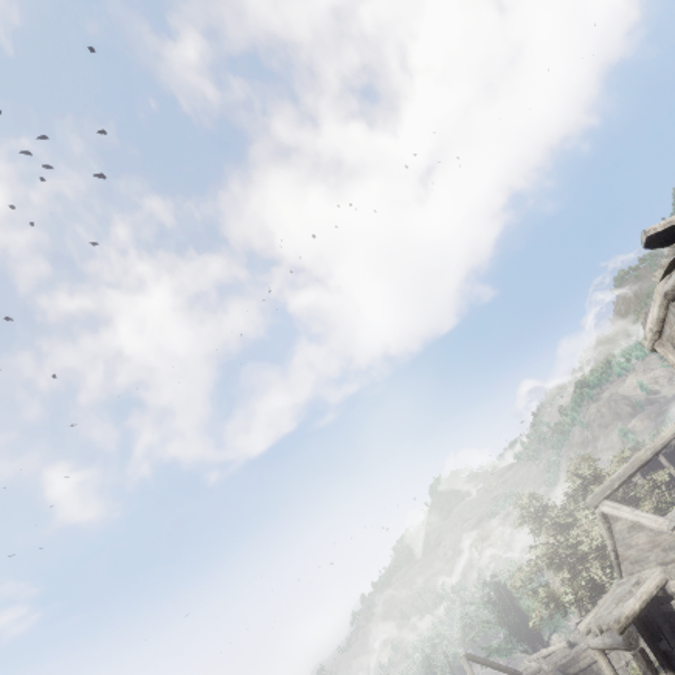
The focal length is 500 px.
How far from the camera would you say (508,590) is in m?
43.9

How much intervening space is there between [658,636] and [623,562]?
3068mm

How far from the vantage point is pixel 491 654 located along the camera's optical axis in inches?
1703

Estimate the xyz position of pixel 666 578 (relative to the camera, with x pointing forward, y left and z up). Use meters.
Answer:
(13.60, -10.10, -7.37)

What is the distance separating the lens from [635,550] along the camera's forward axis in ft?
48.9

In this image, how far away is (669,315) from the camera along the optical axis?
850cm

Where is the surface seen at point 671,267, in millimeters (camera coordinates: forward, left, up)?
(6737, -4918, 1012)

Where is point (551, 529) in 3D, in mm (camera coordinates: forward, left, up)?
(25587, -11969, -10695)

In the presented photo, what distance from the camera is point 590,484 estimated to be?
2718cm

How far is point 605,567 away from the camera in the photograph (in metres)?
24.2

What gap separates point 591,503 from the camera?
1528 centimetres

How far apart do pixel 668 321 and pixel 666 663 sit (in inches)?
601

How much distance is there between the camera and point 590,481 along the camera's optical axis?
28.0 meters

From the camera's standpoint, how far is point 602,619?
15318mm
